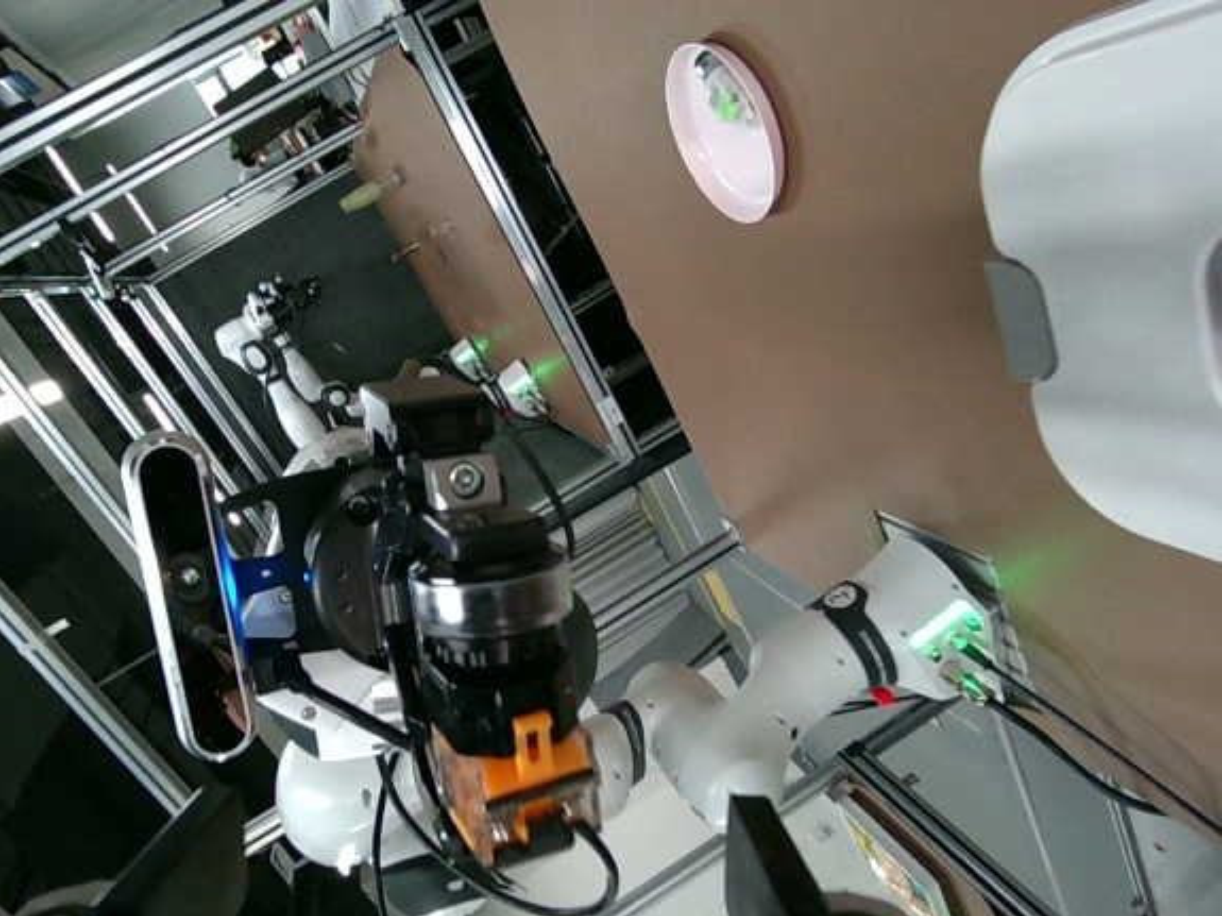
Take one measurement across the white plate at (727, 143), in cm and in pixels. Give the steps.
True span ~ 17.8 cm
Opposite edges: (697, 43), (756, 219)
Span in pixels = sqrt((756 - 697)**2 + (219 - 43)**2) = 186 px
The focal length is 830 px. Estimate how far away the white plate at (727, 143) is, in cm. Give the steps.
Distance from the camera = focal length * true span / span in pixels = 830 * 17.8 / 186 = 79.4 cm
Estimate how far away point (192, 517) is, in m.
0.278
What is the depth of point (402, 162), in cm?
271.8
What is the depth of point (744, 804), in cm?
13.9
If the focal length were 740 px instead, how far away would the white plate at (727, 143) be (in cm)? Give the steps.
Distance from the camera = focal length * true span / span in pixels = 740 * 17.8 / 186 = 70.8 cm
